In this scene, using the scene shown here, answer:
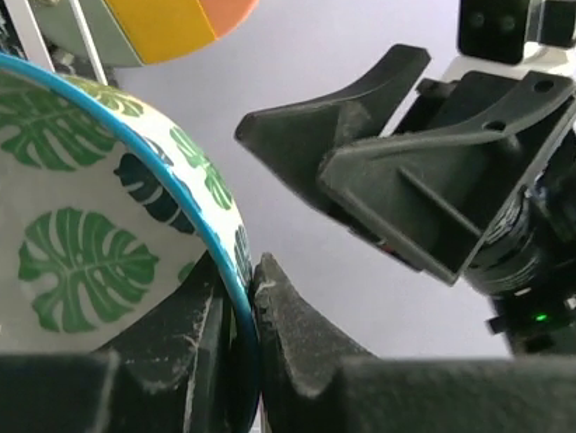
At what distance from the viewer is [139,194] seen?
0.533ft

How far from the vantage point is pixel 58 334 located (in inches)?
6.90

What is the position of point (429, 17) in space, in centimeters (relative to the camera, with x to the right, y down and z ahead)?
(18.1, -25.5, 70.4)

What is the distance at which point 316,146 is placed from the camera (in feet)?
0.846

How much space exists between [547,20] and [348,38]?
475 millimetres

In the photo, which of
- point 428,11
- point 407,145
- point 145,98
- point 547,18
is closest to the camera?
point 407,145

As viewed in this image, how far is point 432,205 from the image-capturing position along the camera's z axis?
0.223 meters

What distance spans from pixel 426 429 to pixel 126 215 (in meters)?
0.147

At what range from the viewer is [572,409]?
0.111ft

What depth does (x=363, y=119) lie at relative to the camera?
0.891 ft

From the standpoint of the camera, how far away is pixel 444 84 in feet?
0.942

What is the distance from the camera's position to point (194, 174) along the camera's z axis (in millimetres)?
115

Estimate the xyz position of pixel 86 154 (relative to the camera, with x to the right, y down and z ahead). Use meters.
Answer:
(-0.059, -0.018, 0.157)

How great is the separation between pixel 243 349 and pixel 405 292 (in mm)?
738

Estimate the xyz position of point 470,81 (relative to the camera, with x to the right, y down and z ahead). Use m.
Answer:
(0.090, -0.067, 0.275)

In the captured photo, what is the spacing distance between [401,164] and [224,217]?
0.105 meters

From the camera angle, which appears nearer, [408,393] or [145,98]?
[408,393]

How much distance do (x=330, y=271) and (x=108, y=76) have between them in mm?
413

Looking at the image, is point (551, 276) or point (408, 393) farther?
point (551, 276)

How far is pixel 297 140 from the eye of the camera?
25.0cm

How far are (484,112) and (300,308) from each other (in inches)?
6.45

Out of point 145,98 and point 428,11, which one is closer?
point 428,11

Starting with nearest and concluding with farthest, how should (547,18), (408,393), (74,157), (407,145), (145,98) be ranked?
(408,393)
(74,157)
(407,145)
(547,18)
(145,98)
